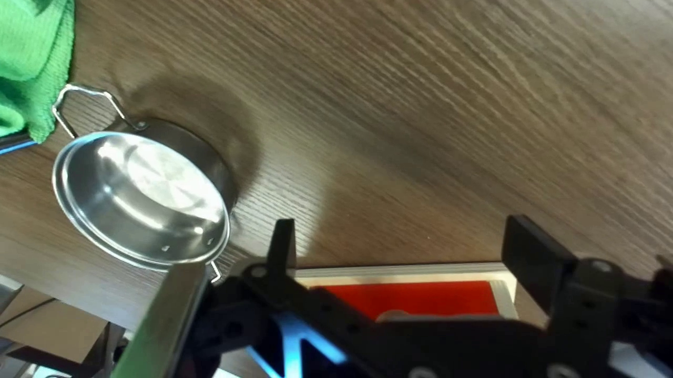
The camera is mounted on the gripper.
- Could you figure out which of the surface at (583, 222) and the surface at (95, 318) is farther away? Answer in a sentence.
- It would be the surface at (95, 318).
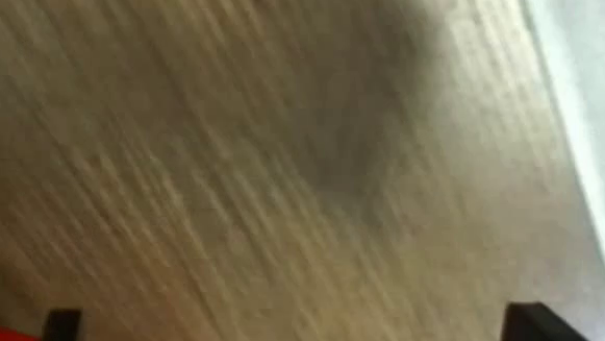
- Could you figure out which of the surface at (96, 122) and the surface at (453, 227) is farther away? Answer in a sentence.
- It would be the surface at (453, 227).
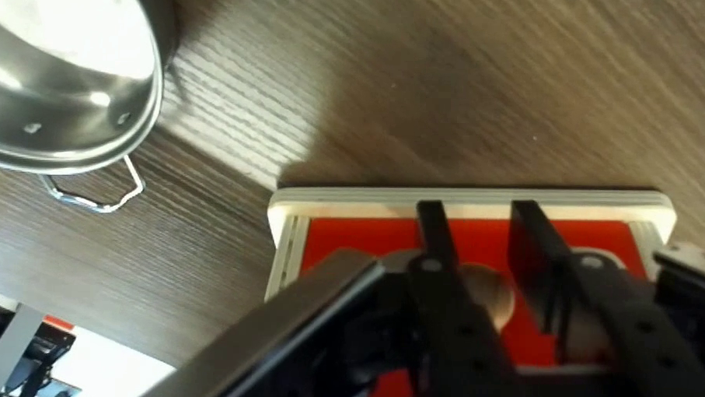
- Could you figure out which of the drawer near (361, 233) and the surface at (253, 341) is farther away? Answer in a sentence.
- It would be the drawer near (361, 233).
